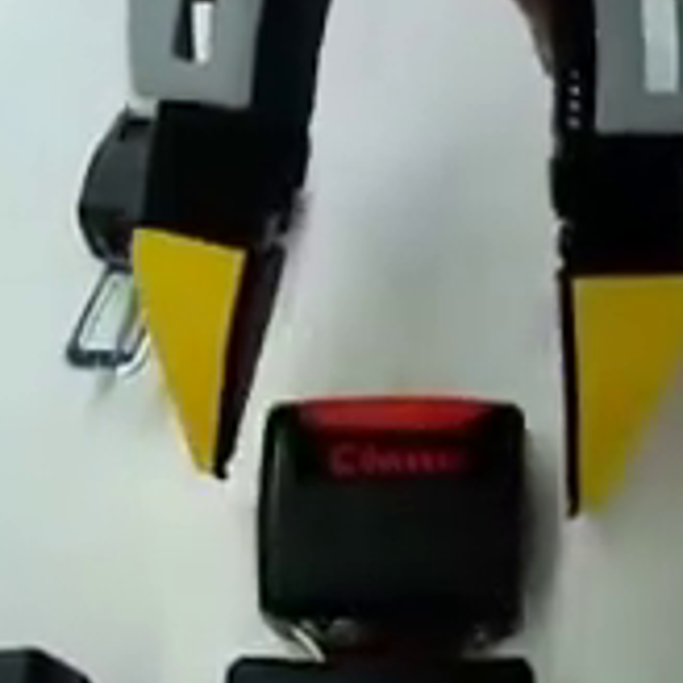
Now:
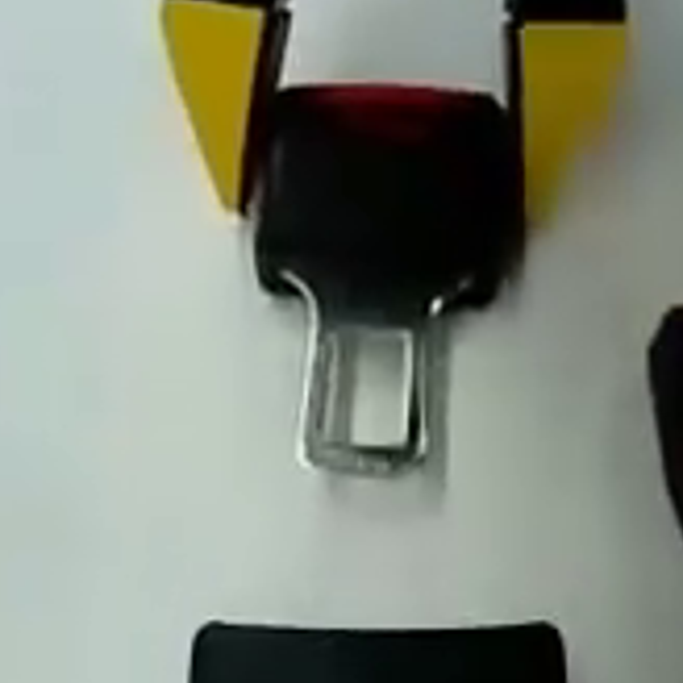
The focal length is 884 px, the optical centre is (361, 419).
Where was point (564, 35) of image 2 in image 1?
moved
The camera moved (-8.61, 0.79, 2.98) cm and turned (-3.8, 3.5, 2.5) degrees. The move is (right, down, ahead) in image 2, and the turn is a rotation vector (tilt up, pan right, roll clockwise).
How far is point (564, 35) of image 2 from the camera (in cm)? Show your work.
Same point in image 1: it moved, so can't triangulate
Depth by eye ≈ 15.6 cm
